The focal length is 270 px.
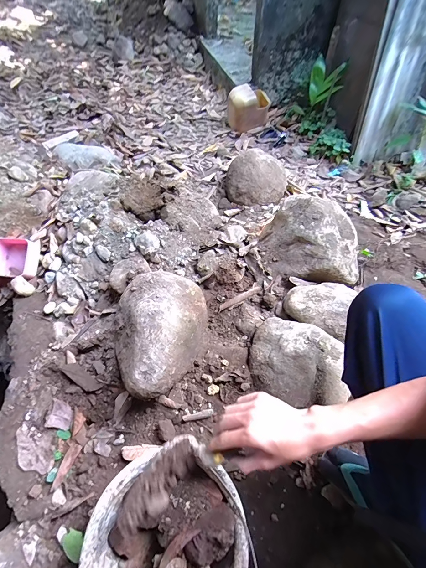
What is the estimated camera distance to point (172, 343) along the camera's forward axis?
0.585 meters

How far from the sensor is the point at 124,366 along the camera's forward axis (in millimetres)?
600

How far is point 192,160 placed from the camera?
135.8 centimetres

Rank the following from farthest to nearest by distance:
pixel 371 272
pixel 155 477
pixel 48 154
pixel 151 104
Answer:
1. pixel 151 104
2. pixel 48 154
3. pixel 371 272
4. pixel 155 477

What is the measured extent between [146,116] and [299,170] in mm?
929

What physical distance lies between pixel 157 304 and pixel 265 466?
349 mm

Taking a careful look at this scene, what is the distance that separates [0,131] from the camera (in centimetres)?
131.0

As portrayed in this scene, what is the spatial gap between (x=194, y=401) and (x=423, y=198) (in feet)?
4.206

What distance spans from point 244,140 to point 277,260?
88.9cm

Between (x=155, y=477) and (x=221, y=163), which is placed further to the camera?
(x=221, y=163)

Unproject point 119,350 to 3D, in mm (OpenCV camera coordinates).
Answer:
(-222, 159, 649)

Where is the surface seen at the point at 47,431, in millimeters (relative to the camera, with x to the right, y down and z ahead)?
(-356, 319, 588)

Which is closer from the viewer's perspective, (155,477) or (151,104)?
(155,477)

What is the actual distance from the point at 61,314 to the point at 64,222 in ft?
1.025

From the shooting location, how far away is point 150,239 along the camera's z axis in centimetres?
76.7

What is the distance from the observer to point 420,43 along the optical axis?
39.47 inches

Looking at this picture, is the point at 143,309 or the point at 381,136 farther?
the point at 381,136

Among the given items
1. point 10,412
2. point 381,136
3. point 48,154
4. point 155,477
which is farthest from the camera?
point 381,136

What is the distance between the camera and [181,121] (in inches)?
61.61

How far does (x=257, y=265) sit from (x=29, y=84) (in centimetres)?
183.1

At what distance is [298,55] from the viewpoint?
1433mm

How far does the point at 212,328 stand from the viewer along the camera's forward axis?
778 mm

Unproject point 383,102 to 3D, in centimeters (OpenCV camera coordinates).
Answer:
(72.3, -77.0, 115.8)
